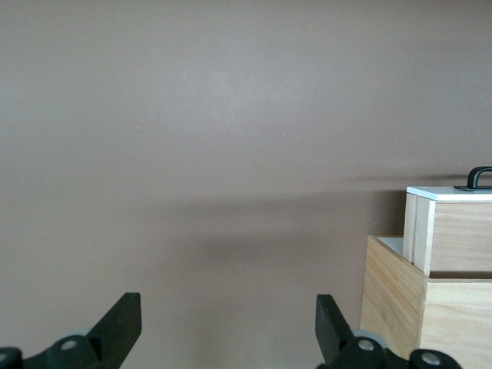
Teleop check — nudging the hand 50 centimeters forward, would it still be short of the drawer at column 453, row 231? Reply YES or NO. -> NO.
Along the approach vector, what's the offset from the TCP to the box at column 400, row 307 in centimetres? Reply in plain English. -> To be level with the box at column 400, row 307, the gripper must still advance 31.3 centimeters.
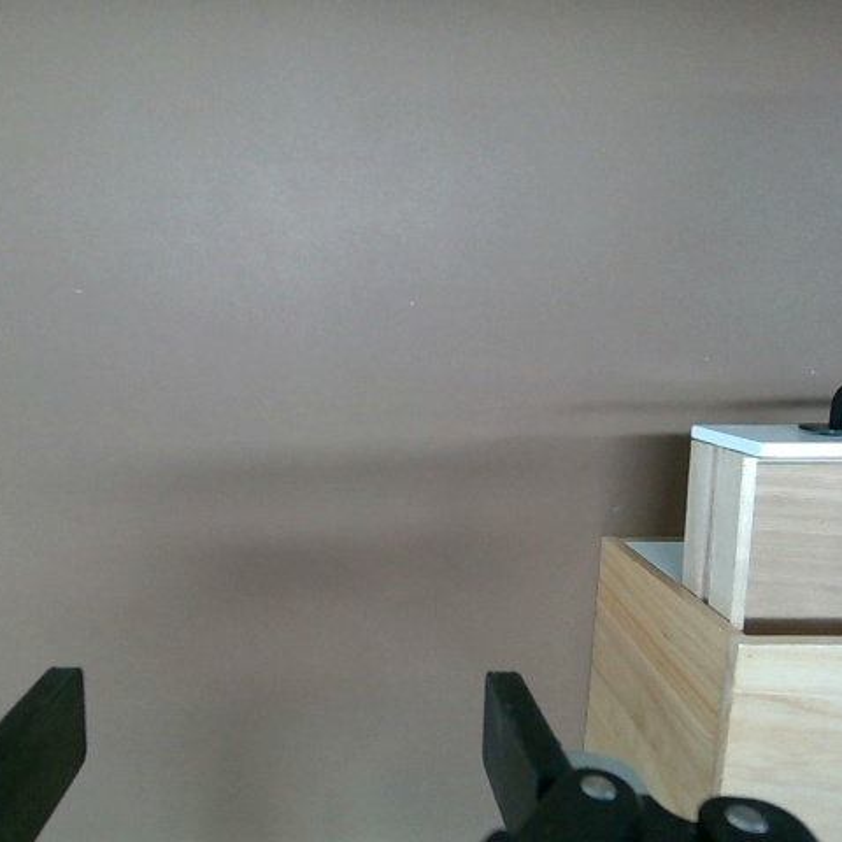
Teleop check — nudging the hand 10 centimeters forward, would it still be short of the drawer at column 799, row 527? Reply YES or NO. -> YES.
